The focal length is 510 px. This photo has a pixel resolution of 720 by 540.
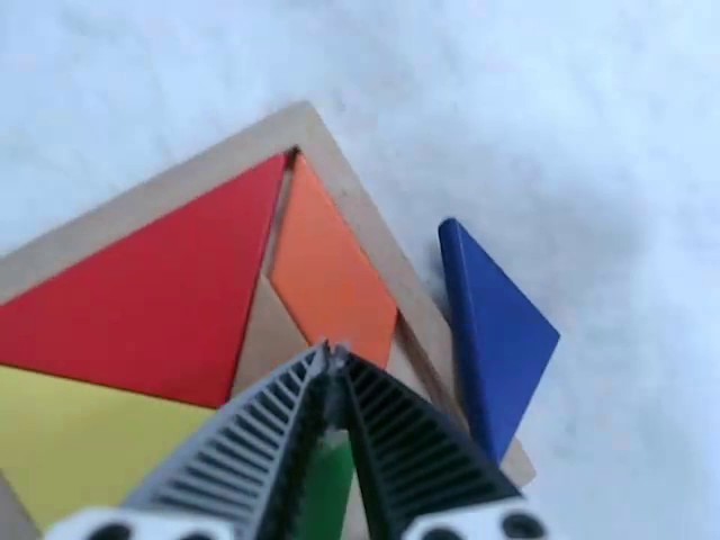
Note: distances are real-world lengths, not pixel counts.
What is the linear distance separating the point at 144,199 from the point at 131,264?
0.018 m

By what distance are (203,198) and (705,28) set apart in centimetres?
16.4

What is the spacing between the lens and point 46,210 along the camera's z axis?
12.8cm

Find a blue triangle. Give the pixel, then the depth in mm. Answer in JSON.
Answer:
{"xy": [495, 332], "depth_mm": 132}

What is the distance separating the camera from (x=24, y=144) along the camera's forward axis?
0.128m

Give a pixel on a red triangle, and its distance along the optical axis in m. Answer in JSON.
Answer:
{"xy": [146, 299], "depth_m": 0.123}

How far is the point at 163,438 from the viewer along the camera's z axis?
120mm

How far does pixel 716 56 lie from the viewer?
16.1 cm

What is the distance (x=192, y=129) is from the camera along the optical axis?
13.5cm

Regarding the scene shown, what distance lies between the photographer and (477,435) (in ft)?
0.434

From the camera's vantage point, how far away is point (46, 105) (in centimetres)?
13.0

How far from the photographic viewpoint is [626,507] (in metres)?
0.149

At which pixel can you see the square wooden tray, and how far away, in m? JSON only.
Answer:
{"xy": [362, 214], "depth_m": 0.136}

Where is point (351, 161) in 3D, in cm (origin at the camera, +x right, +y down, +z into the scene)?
(0.1, -2.8, 14.1)

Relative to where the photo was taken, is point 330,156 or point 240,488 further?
point 330,156

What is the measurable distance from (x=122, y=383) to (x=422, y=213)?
0.088m

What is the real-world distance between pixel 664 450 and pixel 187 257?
14.7cm

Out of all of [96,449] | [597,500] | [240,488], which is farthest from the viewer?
[597,500]

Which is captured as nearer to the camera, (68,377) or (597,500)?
(68,377)

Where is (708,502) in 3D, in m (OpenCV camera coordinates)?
(0.109, 0.072, 0.154)

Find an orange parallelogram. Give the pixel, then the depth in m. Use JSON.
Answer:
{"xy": [331, 276], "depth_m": 0.131}
